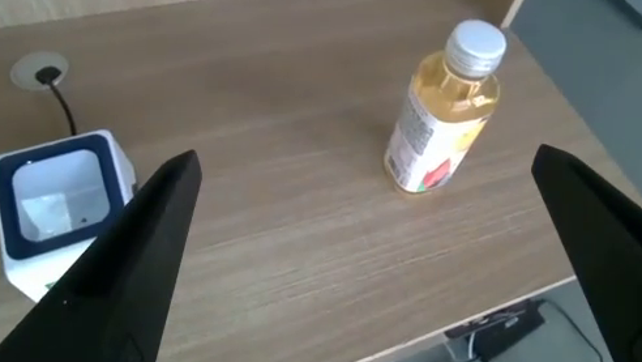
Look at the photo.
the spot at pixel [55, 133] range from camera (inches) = 16.9
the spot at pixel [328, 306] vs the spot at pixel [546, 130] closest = spot at pixel [328, 306]
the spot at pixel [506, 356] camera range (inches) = 42.3
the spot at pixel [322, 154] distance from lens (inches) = 17.4
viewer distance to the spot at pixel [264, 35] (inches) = 20.5
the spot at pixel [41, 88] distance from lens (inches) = 17.9
